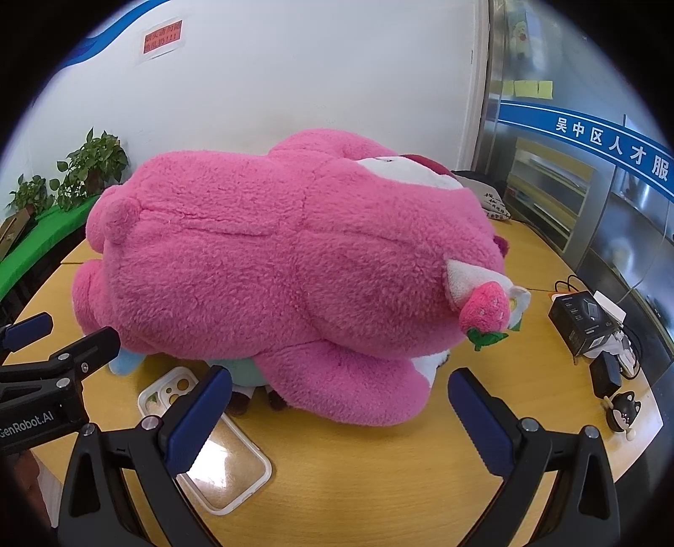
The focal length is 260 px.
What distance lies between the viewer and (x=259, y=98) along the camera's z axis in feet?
2.610

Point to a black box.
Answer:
[584,322]

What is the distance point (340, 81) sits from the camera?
0.766m

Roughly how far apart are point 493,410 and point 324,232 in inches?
4.14

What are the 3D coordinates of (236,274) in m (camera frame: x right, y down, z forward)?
(-0.051, -0.009, 0.122)

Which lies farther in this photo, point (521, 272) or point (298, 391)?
point (521, 272)

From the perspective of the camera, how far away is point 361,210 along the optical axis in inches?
4.65

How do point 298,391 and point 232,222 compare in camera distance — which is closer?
point 232,222

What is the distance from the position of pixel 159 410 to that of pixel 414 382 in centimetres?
22.3

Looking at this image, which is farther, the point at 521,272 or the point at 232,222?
the point at 521,272

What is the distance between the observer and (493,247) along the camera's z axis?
4.39 inches

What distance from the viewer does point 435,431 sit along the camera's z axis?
20.3cm

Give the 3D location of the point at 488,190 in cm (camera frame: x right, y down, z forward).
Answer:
(51.7, -35.1, 74.9)

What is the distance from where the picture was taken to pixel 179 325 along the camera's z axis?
118 mm

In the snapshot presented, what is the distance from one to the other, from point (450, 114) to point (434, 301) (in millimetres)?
1117

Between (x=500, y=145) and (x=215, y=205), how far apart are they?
1.176 metres

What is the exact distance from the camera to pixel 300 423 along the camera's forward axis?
20.5cm

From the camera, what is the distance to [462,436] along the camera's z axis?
197 millimetres
